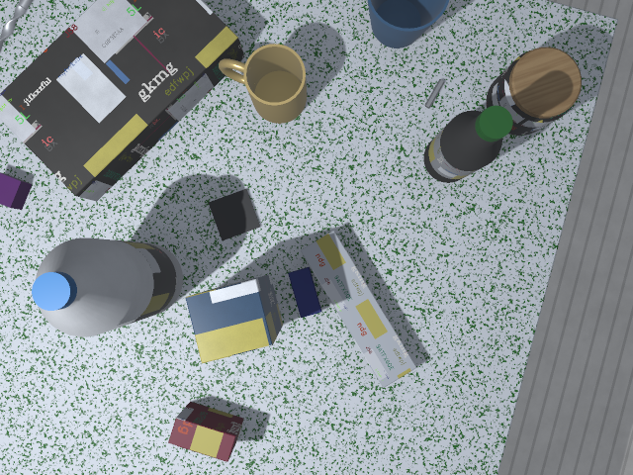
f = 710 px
The actual distance between the box at (234, 318) and the block at (305, 292) is close to 19.1 cm.
From the viewpoint of this photo, the block at (305, 292) is 83.6 cm away.
In this image, the mug at (272, 81) is behind the bottle at (105, 284) by roughly 26.5 cm.
